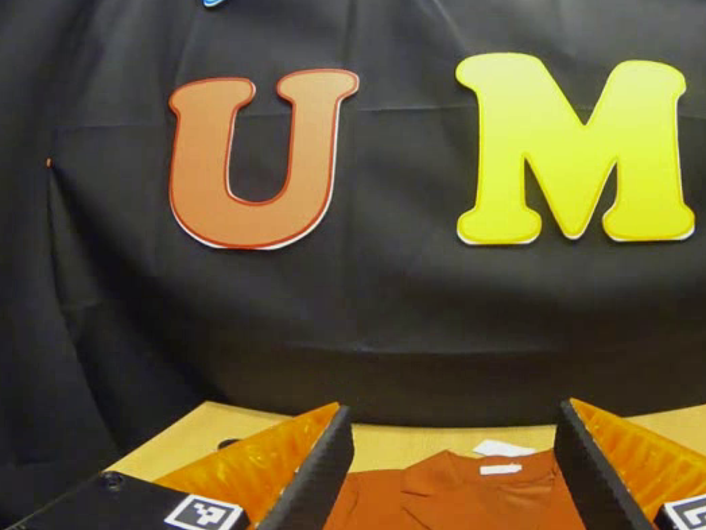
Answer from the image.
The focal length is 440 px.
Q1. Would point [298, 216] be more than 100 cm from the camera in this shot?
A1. no

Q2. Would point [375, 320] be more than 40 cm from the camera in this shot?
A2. yes

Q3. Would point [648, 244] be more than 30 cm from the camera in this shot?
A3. yes

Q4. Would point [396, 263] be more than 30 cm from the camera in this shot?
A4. yes

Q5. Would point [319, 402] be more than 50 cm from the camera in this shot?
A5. yes

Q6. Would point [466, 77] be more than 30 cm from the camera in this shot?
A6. yes

